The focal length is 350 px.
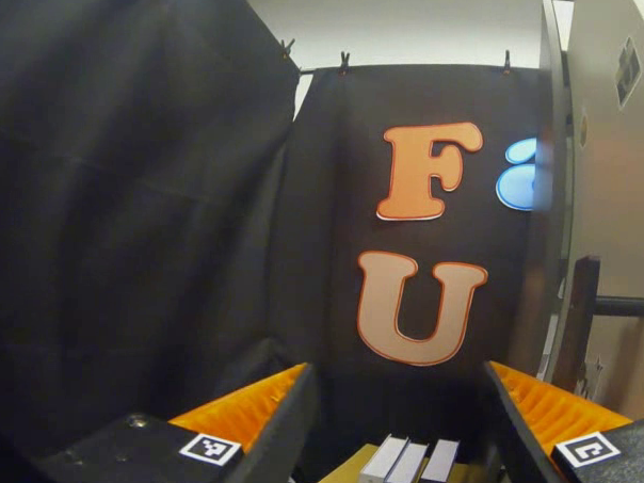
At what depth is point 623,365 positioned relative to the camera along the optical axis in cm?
11.4

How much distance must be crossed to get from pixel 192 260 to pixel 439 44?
1886 mm

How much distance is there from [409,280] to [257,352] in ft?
1.497

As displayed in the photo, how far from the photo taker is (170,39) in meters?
0.512

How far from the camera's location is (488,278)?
2.479 ft

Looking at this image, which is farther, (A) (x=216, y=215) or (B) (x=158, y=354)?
(A) (x=216, y=215)

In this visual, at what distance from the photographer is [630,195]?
137 mm

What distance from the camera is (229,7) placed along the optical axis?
24.70 inches

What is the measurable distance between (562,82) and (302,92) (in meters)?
0.906

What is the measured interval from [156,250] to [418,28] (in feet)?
6.765

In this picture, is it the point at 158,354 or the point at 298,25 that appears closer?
the point at 158,354

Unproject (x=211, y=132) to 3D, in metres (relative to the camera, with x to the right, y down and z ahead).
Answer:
(-0.255, -0.259, 0.695)

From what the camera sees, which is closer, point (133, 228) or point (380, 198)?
point (133, 228)

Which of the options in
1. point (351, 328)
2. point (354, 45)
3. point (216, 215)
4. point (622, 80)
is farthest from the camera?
point (354, 45)

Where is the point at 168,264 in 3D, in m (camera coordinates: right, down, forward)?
(-0.302, 0.058, 0.622)

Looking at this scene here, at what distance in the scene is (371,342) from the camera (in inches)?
32.84

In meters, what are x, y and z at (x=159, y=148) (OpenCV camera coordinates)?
(-0.315, -0.181, 0.570)

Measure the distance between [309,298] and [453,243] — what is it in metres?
0.400

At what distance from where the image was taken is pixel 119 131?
0.481 m

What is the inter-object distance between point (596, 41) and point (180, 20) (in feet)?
2.324

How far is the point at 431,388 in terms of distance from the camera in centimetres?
76.3

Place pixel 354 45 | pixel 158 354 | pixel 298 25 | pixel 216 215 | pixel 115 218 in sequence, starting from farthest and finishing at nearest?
pixel 298 25
pixel 354 45
pixel 216 215
pixel 158 354
pixel 115 218

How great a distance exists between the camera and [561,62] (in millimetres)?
337
